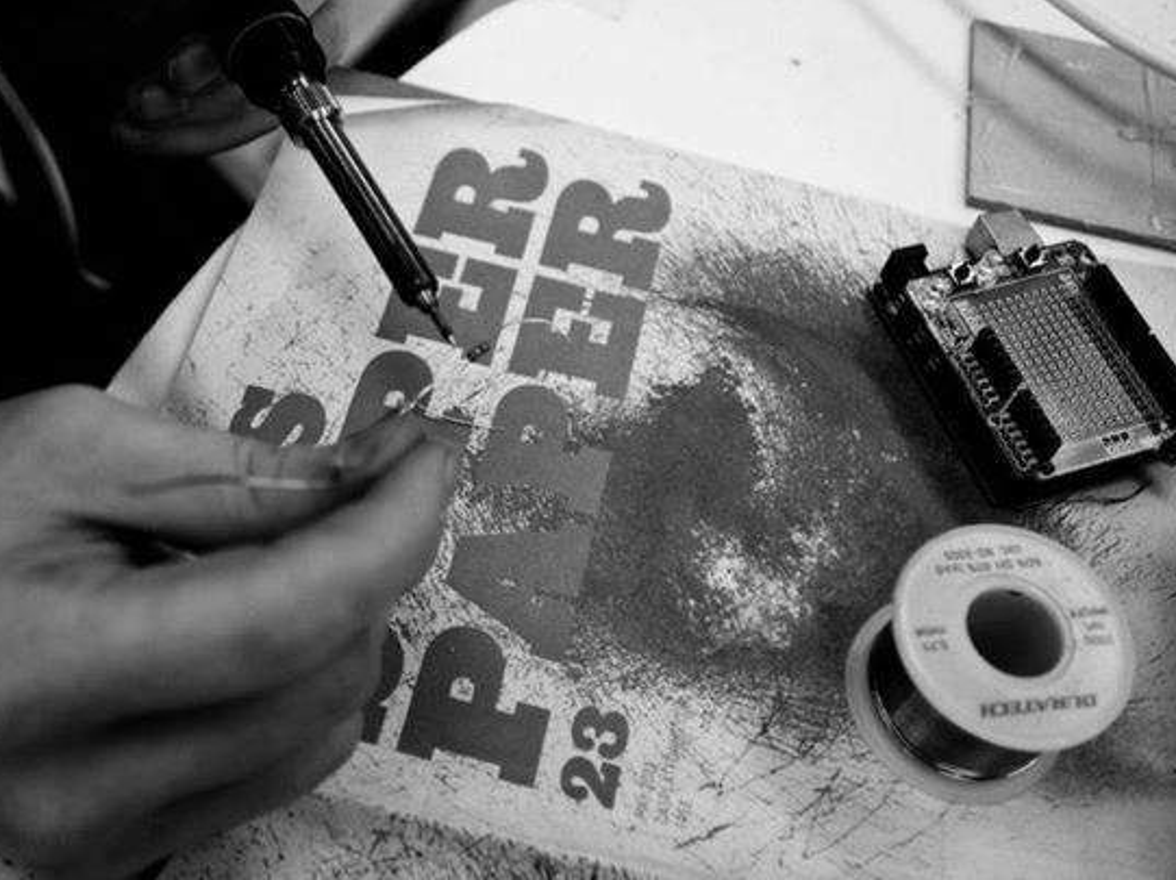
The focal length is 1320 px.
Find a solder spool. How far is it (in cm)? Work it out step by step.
Location: (987, 663)
Edges: (877, 752), (1096, 579)
Apparent size = √((1096 - 877)² + (752 - 579)²) = 279 px
True size ≈ 6.2 cm
Distance from the camera = focal length · true size / apparent size = 1320 · 6.2 / 279 = 29.3 cm
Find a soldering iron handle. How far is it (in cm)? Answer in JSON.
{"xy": [246, 11], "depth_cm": 34.7}
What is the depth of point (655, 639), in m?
0.325
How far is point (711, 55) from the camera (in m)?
0.404
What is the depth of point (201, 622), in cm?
24.7
